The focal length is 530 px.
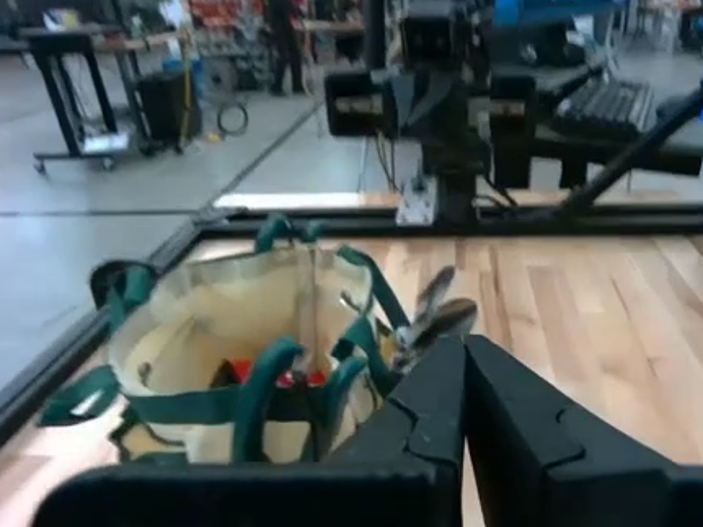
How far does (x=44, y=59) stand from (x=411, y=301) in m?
4.144

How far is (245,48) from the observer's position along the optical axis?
192.43 inches

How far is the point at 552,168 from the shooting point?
1005 millimetres

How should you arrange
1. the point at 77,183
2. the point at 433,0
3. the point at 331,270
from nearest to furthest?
1. the point at 331,270
2. the point at 433,0
3. the point at 77,183

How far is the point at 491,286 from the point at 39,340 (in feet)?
6.818

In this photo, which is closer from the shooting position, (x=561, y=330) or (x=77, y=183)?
(x=561, y=330)

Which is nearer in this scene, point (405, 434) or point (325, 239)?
point (405, 434)

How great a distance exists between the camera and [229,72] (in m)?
4.967

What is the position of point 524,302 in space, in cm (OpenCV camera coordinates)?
(18.9, 4.3, 55.7)

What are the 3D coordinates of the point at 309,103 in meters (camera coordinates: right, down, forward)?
(-0.413, -1.617, 5.436)

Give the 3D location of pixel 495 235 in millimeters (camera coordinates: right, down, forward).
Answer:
(199, -38, 712)

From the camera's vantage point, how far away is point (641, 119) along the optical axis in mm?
867

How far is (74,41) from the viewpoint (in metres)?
3.845

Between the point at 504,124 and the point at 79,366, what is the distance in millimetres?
464

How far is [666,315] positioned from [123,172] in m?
4.072

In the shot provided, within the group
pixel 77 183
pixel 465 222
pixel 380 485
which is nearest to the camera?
pixel 380 485

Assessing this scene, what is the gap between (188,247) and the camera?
2.475ft

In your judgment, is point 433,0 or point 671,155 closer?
point 433,0

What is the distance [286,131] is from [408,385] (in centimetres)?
491.7

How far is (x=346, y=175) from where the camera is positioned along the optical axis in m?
3.611

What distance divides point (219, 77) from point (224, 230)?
459.8 centimetres

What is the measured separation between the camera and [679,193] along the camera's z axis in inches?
29.20

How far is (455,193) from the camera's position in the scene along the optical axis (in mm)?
696
